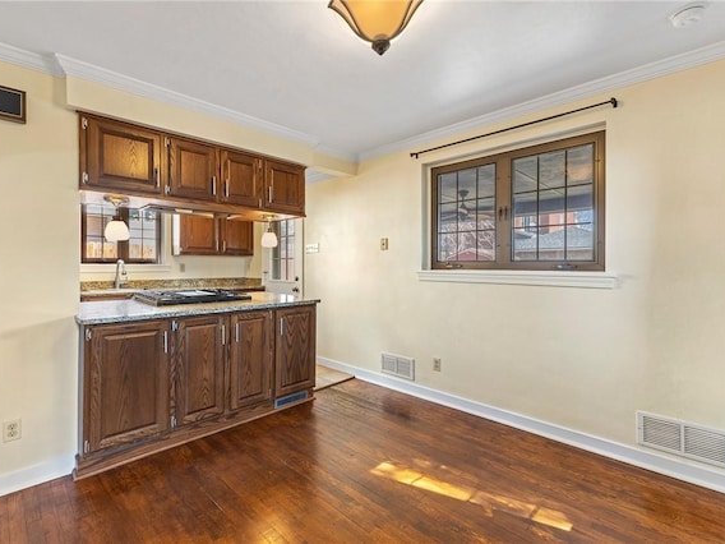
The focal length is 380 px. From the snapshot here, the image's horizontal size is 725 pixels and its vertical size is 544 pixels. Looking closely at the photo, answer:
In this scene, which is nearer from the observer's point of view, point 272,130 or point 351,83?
point 351,83

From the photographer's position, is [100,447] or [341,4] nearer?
[341,4]

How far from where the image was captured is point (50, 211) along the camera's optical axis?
7.46ft

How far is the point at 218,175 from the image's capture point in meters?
3.02

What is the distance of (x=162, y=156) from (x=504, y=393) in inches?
128

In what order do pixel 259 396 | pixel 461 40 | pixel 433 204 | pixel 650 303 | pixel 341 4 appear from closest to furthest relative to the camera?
pixel 341 4 < pixel 461 40 < pixel 650 303 < pixel 259 396 < pixel 433 204

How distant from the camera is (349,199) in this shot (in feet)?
14.7

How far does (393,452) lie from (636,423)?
1.59m

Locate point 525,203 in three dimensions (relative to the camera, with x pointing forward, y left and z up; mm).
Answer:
(3127, -1313, 554)

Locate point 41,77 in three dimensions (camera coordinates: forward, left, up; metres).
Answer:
(2.23, 1.95, 1.18)

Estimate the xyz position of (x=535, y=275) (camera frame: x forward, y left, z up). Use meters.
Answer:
(2.99, -1.33, -0.02)

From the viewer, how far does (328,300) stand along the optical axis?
4.75 metres

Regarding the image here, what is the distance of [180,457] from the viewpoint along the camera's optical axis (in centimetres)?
250

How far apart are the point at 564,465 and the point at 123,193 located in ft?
11.2

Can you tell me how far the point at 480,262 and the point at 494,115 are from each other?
1229 millimetres

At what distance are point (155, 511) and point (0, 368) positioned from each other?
4.03 ft

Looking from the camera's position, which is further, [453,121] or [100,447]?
[453,121]

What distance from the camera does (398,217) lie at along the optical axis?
12.9 ft

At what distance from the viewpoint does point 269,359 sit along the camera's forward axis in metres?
3.22

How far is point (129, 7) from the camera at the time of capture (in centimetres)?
178

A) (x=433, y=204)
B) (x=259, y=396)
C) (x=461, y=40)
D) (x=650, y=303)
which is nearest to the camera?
(x=461, y=40)

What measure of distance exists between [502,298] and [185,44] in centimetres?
284

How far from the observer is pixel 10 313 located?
7.04 ft
